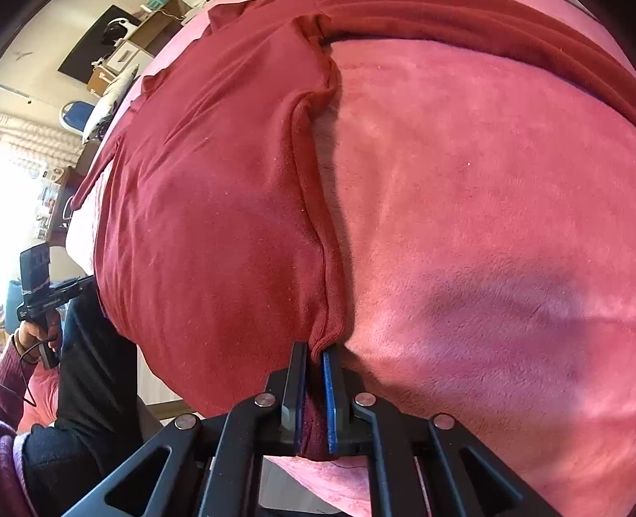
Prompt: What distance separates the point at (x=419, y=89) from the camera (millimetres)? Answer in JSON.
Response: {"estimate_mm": 105}

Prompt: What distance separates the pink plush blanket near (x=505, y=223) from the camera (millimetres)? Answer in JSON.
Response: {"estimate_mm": 78}

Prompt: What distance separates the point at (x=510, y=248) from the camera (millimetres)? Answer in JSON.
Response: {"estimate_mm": 75}

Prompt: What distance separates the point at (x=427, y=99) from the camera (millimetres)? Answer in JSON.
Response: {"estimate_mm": 102}

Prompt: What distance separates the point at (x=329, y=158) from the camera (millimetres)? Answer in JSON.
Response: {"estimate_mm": 125}

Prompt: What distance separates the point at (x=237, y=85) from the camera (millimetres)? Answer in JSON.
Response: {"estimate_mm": 160}

